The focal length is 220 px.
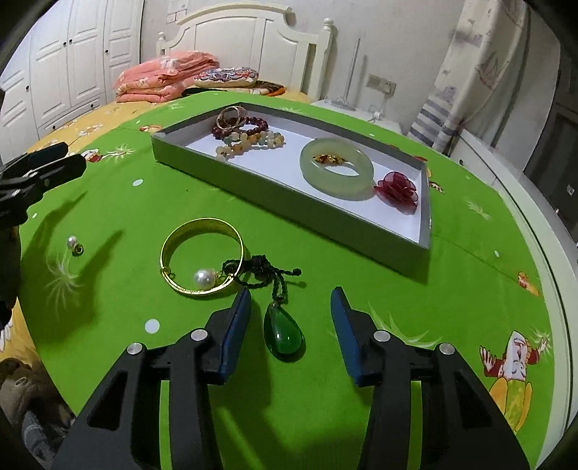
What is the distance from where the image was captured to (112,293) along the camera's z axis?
0.112 m

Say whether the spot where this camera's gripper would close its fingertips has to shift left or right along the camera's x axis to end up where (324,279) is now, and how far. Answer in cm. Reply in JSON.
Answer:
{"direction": "right", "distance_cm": 2.1}

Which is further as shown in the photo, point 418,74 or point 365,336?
point 418,74

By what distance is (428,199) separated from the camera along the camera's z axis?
17.6 cm

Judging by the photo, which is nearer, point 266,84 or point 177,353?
point 177,353

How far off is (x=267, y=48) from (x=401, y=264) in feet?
5.104

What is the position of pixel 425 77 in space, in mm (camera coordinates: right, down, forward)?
(769, -924, 849)

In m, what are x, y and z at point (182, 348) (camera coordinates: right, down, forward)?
(-0.037, 0.037, 0.063)

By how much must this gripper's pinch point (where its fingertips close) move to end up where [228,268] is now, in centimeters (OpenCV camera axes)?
(-4.1, -1.8, 0.9)

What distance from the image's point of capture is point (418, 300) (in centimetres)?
13.9

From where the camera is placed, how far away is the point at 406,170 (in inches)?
9.89

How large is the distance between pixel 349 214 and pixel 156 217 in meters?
0.151

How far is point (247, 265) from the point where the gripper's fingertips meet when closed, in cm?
3.7

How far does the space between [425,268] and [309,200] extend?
11.2 cm

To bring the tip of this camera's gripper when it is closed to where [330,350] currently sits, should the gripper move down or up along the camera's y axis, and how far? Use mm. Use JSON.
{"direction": "down", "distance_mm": 26}

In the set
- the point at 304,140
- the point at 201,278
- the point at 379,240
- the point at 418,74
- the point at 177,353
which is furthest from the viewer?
the point at 418,74

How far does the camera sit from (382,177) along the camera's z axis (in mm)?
242

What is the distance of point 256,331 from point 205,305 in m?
0.034

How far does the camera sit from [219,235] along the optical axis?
15.8 cm

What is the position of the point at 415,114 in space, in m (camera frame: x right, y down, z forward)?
(0.754, -0.747, 1.036)

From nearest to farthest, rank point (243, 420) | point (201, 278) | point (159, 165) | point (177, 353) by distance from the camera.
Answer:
point (177, 353) → point (243, 420) → point (201, 278) → point (159, 165)

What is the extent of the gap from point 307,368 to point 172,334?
7.8 cm

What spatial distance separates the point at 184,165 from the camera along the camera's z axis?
0.197 m

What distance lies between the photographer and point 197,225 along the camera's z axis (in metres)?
0.157

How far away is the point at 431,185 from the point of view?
10.38 inches

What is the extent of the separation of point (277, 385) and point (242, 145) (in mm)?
235

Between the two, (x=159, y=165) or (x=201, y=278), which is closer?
(x=201, y=278)
